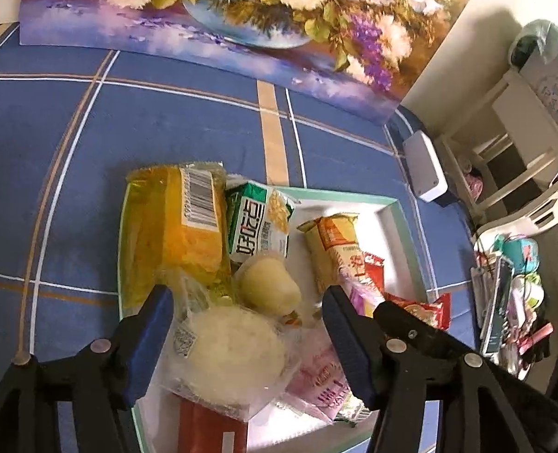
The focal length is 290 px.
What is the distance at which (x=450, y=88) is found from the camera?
502 mm

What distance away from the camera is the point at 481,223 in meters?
0.54

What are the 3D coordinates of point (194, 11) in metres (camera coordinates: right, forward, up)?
(-0.094, 0.257, 0.257)

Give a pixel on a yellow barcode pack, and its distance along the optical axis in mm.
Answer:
(178,233), 150 mm

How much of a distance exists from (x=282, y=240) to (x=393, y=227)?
173 millimetres

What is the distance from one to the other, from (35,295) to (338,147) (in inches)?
14.61

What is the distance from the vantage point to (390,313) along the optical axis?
159 millimetres

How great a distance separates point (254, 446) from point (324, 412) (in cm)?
6.4

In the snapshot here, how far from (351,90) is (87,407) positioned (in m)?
0.46

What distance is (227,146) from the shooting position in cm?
28.0

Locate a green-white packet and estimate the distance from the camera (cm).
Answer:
(257, 223), 21.3 cm

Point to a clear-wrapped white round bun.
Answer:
(230, 348)

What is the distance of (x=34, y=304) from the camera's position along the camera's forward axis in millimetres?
140

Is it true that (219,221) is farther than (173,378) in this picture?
Yes

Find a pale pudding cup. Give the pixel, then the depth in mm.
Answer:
(270, 283), 190 mm

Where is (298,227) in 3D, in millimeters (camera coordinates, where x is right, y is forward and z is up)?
(18, 258, -1)

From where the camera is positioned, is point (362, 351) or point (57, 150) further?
point (57, 150)

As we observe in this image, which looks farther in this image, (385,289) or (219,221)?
(385,289)

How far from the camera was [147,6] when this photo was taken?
23.4cm

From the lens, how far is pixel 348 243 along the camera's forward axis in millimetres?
235

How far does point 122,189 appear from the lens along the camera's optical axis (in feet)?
0.69
